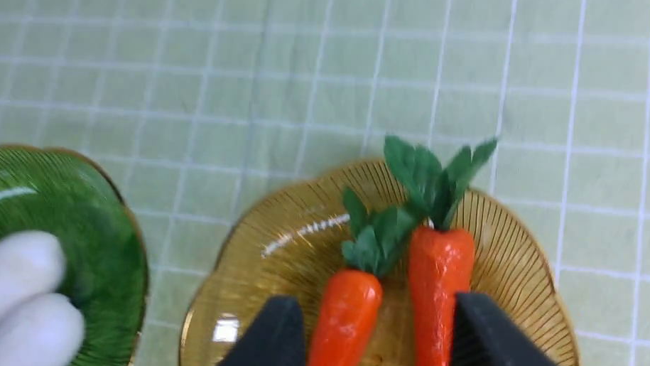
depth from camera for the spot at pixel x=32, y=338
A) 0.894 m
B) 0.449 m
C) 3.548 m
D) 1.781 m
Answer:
B)
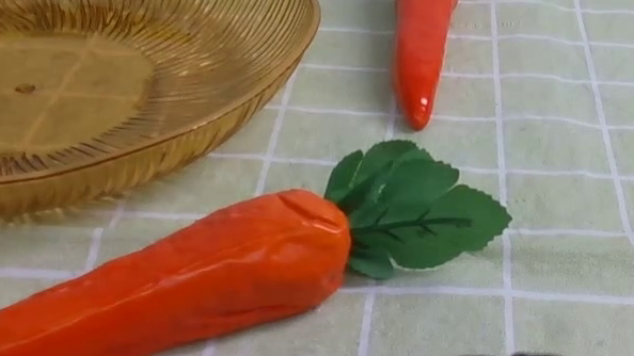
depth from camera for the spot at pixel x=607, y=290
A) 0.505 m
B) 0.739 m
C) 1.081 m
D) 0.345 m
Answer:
D)
